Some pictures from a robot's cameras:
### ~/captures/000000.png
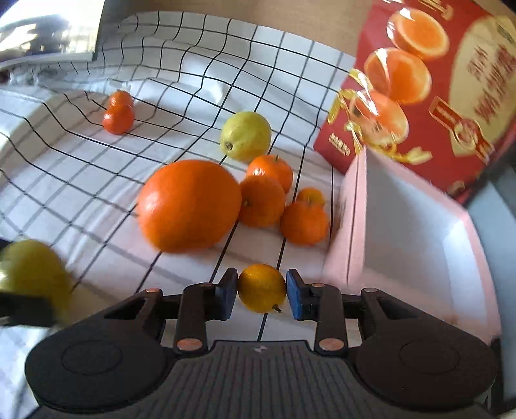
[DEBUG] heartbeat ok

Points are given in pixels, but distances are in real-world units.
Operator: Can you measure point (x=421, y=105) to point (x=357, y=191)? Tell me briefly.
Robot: The distance from point (x=421, y=105) to point (x=357, y=191) is 15.3cm.
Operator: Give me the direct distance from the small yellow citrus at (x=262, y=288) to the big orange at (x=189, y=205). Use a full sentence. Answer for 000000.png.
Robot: Measured in 3D, the distance from the small yellow citrus at (x=262, y=288) to the big orange at (x=189, y=205) is 6.6cm.
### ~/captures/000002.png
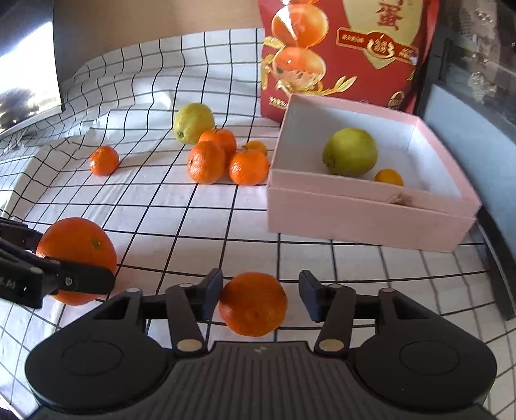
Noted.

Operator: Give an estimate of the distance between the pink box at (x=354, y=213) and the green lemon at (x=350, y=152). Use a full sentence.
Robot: The 3D distance between the pink box at (x=354, y=213) and the green lemon at (x=350, y=152) comes to 9.0cm.
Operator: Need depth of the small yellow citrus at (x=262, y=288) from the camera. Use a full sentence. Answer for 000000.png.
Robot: The z-distance from the camera to the small yellow citrus at (x=262, y=288) is 12.1cm.
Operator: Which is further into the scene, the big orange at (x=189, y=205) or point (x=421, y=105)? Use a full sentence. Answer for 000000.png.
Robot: Of the big orange at (x=189, y=205) and point (x=421, y=105), the more distant from the viewpoint is point (x=421, y=105).
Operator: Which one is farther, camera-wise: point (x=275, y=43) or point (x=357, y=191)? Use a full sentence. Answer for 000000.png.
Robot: When point (x=275, y=43) and point (x=357, y=191) are compared by camera distance, the farther is point (x=275, y=43).
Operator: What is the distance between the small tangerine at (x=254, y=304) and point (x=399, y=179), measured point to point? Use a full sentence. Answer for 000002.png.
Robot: The direct distance between the small tangerine at (x=254, y=304) and point (x=399, y=179) works out to 20.6cm.
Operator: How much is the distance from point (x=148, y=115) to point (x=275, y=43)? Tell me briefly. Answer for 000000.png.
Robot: The distance of point (x=148, y=115) from point (x=275, y=43) is about 22.6cm.
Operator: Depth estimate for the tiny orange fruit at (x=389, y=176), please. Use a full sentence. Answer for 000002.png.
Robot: Seen from the camera, the tiny orange fruit at (x=389, y=176) lies at a depth of 22.8cm.
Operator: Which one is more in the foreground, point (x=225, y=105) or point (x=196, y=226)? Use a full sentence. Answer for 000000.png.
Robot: Looking at point (x=225, y=105) and point (x=196, y=226), the camera sits closer to point (x=196, y=226).
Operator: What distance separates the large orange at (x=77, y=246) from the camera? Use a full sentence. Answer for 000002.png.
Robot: Measured from the camera, the large orange at (x=77, y=246) is 12.1cm away.
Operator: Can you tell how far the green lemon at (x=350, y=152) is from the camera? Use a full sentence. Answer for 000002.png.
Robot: The green lemon at (x=350, y=152) lies at roughly 23.5cm from the camera.
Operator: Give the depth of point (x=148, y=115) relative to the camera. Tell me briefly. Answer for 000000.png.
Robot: The camera sees point (x=148, y=115) at a depth of 31.2cm.
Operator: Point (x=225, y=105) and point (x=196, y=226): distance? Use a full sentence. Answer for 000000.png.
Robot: A straight line from point (x=225, y=105) to point (x=196, y=226) would be 23.5cm long.
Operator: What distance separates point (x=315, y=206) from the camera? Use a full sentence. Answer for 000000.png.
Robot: From where the picture was taken, point (x=315, y=206) is about 21.2cm away.
